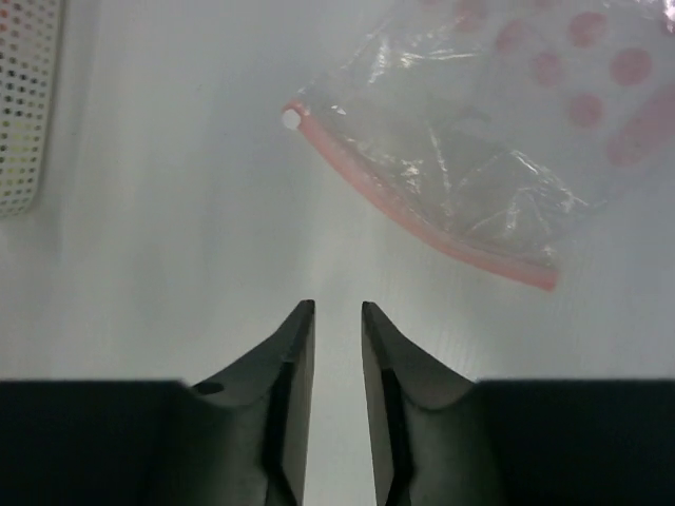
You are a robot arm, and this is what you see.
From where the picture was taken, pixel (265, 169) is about 36.6 centimetres away.
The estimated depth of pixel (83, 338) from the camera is 44.1 centimetres.
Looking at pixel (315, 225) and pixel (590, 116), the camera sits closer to pixel (590, 116).
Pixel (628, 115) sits 28.9 centimetres from the camera.
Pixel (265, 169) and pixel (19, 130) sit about 25.8 centimetres from each other.
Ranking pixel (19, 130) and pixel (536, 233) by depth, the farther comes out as pixel (19, 130).
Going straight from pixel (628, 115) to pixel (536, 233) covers 10.2 centimetres.
